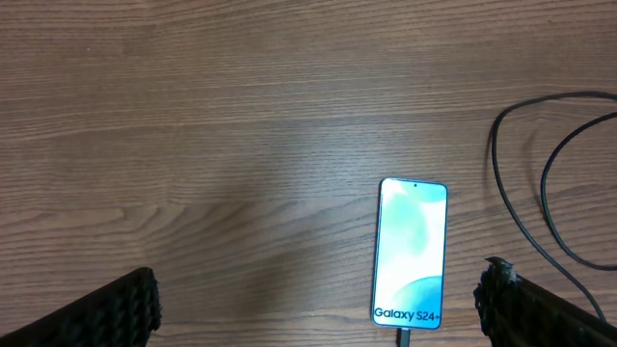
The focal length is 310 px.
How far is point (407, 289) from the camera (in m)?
0.336
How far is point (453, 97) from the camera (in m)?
0.371
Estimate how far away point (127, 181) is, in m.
0.343
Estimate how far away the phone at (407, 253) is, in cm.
34.2
